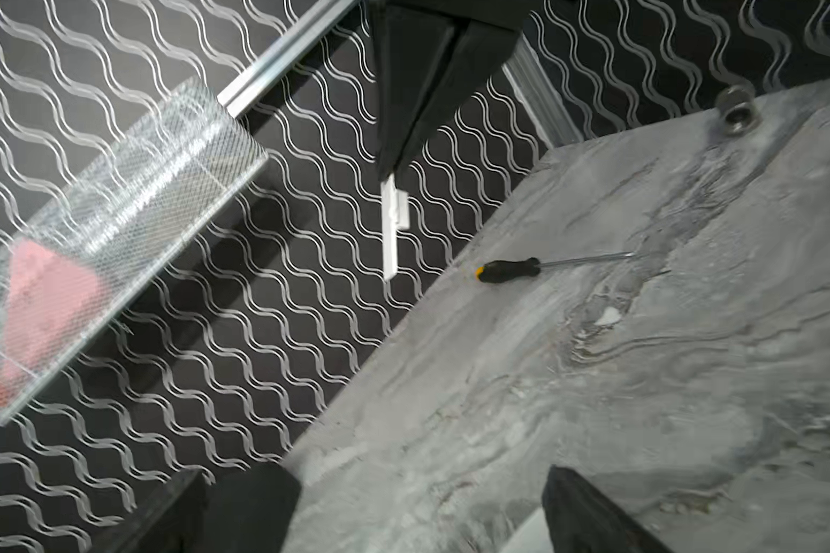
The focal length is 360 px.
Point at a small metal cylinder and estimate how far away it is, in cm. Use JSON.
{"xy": [737, 110], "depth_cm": 36.3}
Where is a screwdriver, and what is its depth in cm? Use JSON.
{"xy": [498, 270], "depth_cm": 46.4}
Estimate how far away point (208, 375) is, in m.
0.56
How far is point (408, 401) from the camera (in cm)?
44.0
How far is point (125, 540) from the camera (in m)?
0.07
